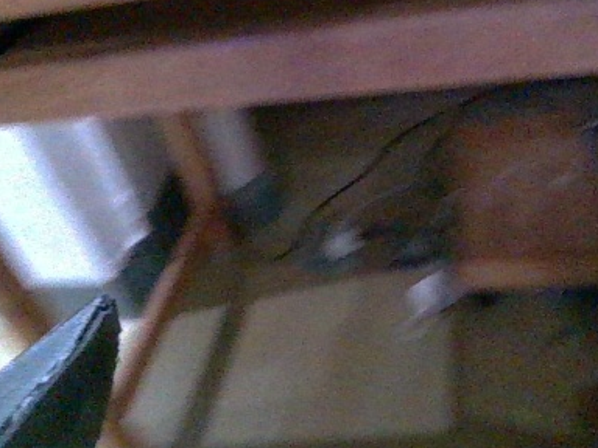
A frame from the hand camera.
A string stretched from the point at column 467, row 322 to the point at column 89, row 402 would measure 101.6 cm.
Measured in 3D, the distance from the point at column 379, row 21 to the point at column 3, row 108 is 30.1 cm.
The point at column 503, row 70 and the point at column 533, row 282 sit about 70.6 cm from each other.
Of the pair the point at column 503, row 70 and the point at column 3, row 108, the one farther out is the point at column 3, row 108.
